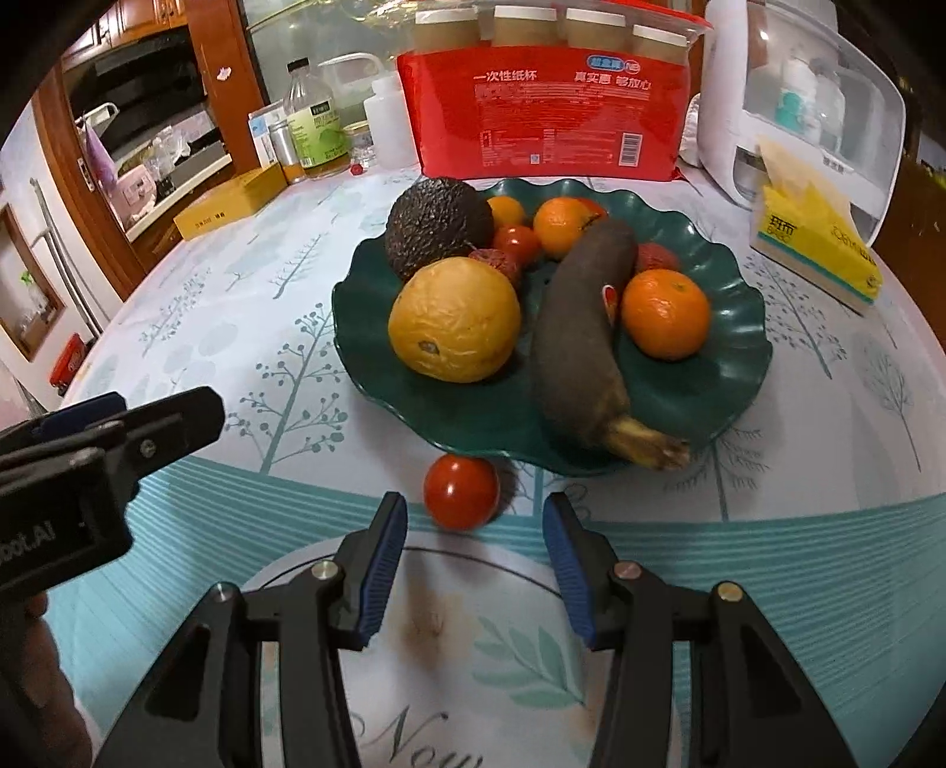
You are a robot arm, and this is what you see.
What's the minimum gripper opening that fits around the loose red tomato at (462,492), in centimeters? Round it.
Edge to edge, the loose red tomato at (462,492) spans 3 centimeters.
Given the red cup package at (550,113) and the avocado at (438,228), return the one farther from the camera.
Comparing how far the red cup package at (550,113) and the avocado at (438,228) are from the camera, the farther is the red cup package.
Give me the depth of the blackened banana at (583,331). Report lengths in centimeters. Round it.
In this image, the depth of the blackened banana at (583,331) is roughly 13 centimeters.
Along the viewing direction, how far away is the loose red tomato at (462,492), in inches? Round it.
From the lens, the loose red tomato at (462,492) is about 5 inches away.
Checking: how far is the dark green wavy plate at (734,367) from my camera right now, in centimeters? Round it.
From the viewpoint of this photo, the dark green wavy plate at (734,367) is 14 centimeters away.
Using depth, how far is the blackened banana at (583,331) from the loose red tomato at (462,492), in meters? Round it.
The loose red tomato at (462,492) lies at a distance from the blackened banana at (583,331) of about 0.07 meters.
